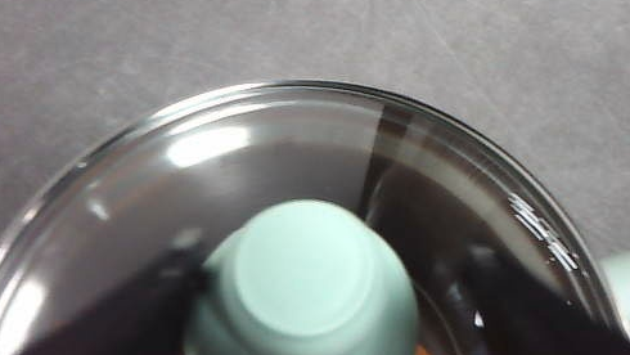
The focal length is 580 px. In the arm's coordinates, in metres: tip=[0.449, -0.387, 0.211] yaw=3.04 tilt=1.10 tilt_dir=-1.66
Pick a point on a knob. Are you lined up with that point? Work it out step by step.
Knob: pixel (304, 301)
Spot straight below the gripper: (337, 255)
Offset right in the picture ≈ -0.005 m
Offset up in the picture ≈ -0.017 m
Picture right, in the arm's axes = (cos(yaw), sin(yaw)) = (cos(3.04), sin(3.04)) = (-0.995, 0.101)
Picture up, in the arm's axes = (-sin(yaw), cos(yaw)) = (-0.101, -0.995)
Move = offset right · picture right + offset up · picture up = -0.005 · (-0.995, 0.101) + (-0.017) · (-0.101, -0.995) = (0.007, 0.016) m
Goal = tip + move = (0.449, -0.387) + (0.007, 0.016) = (0.456, -0.371) m
Length of the move = √(0.007² + 0.016²) = 0.017 m
Lined up (within 0.02 m)? 0.017 < 0.02, so yes
